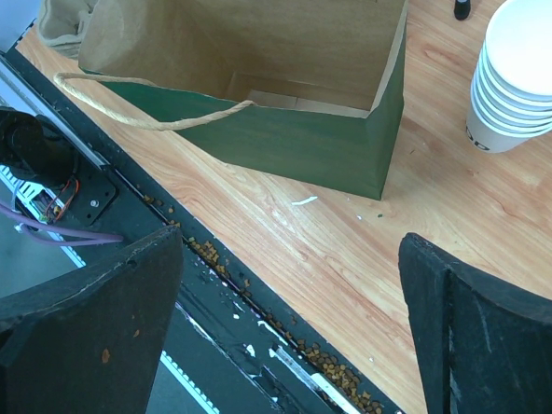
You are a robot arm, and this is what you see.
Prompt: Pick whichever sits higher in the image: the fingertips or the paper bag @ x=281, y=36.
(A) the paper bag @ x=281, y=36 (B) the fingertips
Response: (A)

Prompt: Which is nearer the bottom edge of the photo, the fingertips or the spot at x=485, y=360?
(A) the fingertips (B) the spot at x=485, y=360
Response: (B)

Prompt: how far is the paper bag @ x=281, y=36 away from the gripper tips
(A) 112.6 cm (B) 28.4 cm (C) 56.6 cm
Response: (B)

